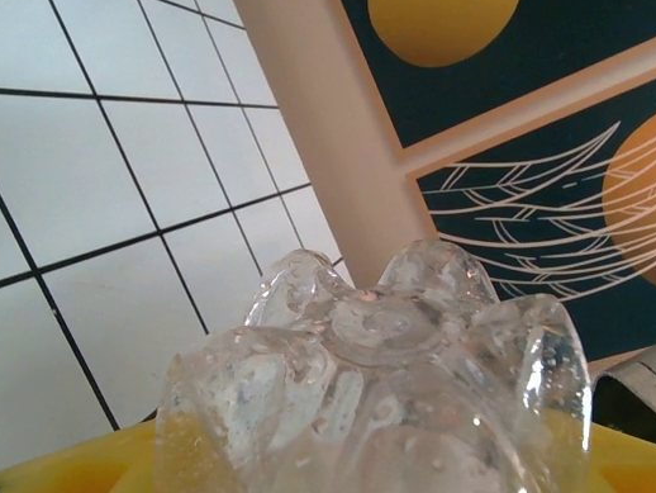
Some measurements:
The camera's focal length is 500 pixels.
Operator: Straight-line distance, the bottle seen at 371,427 to the spot at 24,150?
A. 117mm B. 294mm C. 185mm D. 73mm
Robot: B.
Operator: The spot at 579,18 and the spot at 386,161: distance?
A. 273mm B. 587mm C. 1259mm
Robot: A.
Operator: Between the spot at 107,203 and the spot at 386,161, how much farther out is the latter?
A. 676mm B. 331mm C. 473mm
Robot: B.
Operator: Tell me the distance from the viewpoint to the bottle seen at 371,427.
A. 31mm B. 59mm C. 16mm D. 8mm
Robot: B.
Operator: What depth does the camera see the spot at 153,170 at?
A. 145mm B. 374mm C. 600mm D. 233mm
Robot: B.
Operator: Which sits closer to the camera, the spot at 24,150 or the spot at 399,121, in this frame?
A. the spot at 24,150 B. the spot at 399,121
Robot: A.
Operator: What depth would a depth sensor at the camera report for the spot at 181,25?
A. 480mm B. 967mm
Robot: A.
Operator: What's the camera depth reading for the spot at 579,18?
A. 1049mm B. 3885mm C. 545mm D. 2019mm
Robot: C.
